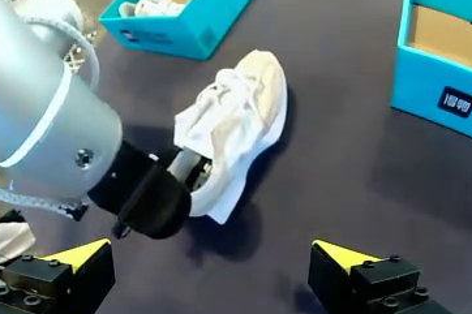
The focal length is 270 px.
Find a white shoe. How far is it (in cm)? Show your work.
Position in the image: (235, 116)
Edges: (188, 107), (260, 153)
Size in pixels = sqrt((260 - 188)**2 + (153 - 107)**2) = 85 px
Physical size ~ 13.1 cm
Distance = focal length * physical size / size in pixels = 270 * 13.1 / 85 = 41.6 cm
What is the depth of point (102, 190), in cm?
23.9
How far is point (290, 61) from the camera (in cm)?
51.3
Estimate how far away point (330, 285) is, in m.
0.089
